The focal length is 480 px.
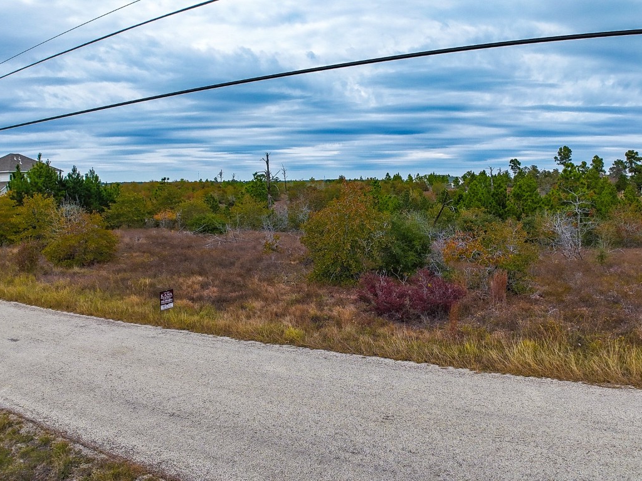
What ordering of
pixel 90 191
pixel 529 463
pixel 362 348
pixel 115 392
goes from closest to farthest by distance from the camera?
pixel 529 463, pixel 115 392, pixel 362 348, pixel 90 191

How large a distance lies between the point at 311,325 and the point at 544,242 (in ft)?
73.2

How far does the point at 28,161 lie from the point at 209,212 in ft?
178

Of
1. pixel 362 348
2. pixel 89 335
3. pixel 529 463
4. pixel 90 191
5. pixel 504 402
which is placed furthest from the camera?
pixel 90 191

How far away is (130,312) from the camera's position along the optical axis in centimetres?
1168

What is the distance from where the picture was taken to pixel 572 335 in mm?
8530

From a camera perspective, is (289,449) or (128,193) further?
(128,193)

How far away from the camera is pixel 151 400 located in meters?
6.43

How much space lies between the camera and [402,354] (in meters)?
7.68

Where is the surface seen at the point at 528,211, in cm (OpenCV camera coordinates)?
(1578, -221, 3551)

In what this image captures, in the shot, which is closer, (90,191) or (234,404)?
(234,404)

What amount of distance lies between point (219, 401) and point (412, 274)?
39.8ft

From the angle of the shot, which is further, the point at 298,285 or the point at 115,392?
the point at 298,285

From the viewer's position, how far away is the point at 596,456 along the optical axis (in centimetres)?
434

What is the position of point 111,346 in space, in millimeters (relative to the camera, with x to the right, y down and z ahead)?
(-3784, 1921, 9124)

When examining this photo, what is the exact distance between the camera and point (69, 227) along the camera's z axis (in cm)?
2269

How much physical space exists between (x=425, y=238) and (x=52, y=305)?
12.4m

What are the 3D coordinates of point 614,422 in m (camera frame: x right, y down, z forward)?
(3.14, 1.95, 4.94)

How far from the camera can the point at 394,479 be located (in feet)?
14.0

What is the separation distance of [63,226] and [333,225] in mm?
13225

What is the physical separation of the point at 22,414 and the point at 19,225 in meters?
25.3

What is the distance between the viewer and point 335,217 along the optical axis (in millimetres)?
17529

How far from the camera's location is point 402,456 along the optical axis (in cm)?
461
